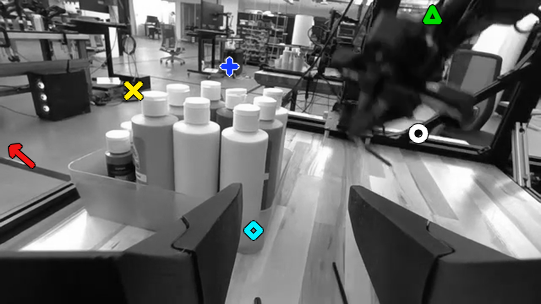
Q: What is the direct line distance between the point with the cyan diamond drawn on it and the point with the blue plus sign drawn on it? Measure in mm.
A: Around 4221 millimetres.
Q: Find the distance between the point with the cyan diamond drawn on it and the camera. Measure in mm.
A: Close to 312 millimetres.
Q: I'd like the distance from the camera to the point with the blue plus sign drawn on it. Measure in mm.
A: Close to 4219 millimetres.
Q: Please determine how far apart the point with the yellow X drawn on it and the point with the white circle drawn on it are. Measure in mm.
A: 3776 millimetres or so.
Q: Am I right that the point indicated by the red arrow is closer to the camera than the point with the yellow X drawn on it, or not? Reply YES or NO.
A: YES.
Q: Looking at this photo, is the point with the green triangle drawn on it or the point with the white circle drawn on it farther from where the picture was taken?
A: The point with the white circle drawn on it lies farther out.
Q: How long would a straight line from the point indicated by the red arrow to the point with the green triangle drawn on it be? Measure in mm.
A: Close to 2947 millimetres.
